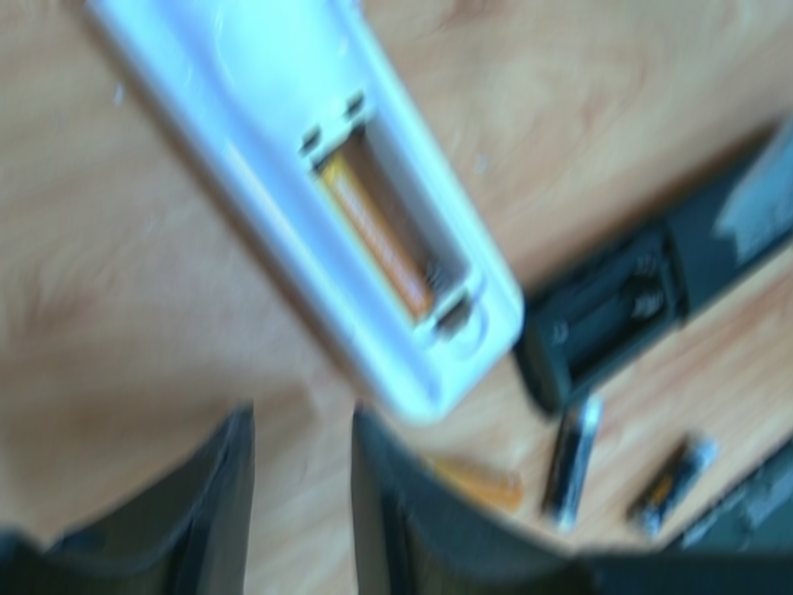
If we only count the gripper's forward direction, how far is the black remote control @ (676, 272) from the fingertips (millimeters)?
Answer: 62
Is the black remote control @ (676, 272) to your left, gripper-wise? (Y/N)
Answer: N
